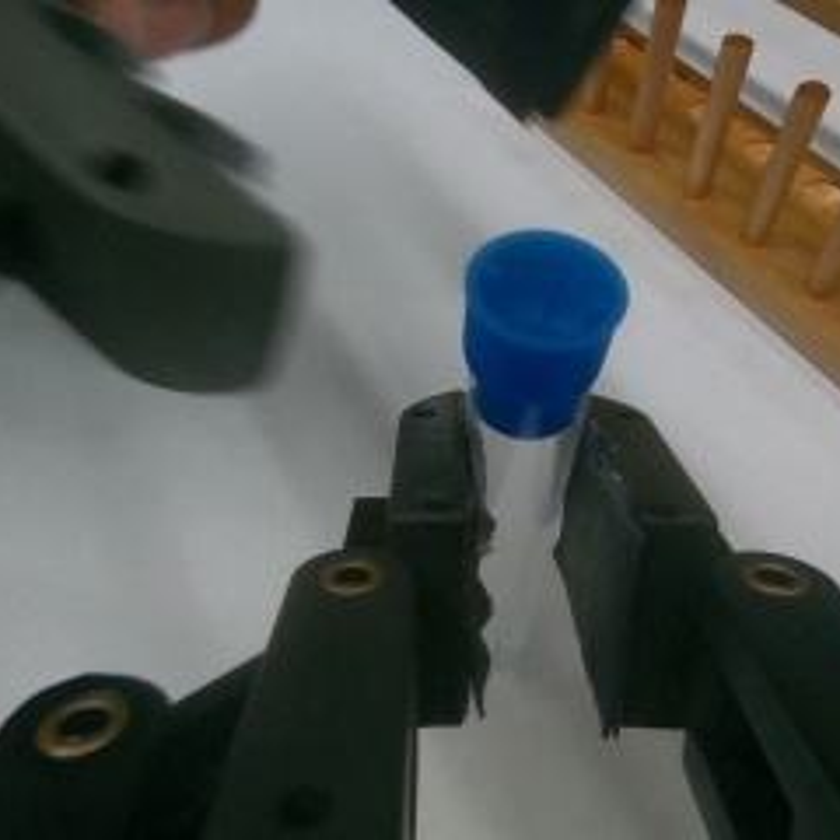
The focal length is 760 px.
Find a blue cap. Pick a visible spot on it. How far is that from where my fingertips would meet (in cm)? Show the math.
Where the fingertips would meet: pixel (503, 463), depth ≈ 11.2 cm
Blue cap: pixel (544, 285), depth ≈ 6.7 cm
Ahead = object depth - fingertip depth = 6.7 - 11.2 = -4.5 cm
Right of the fingertips ≈ 0.0 cm
Down from the fingertips ≈ -1.8 cm
Distance = √(ahead² + right² + down²) = √((-4.5)² + 0.0² + (-1.8)²) = 4.8 cm
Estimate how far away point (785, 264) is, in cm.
26.0
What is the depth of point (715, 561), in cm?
7.4
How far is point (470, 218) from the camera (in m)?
0.298
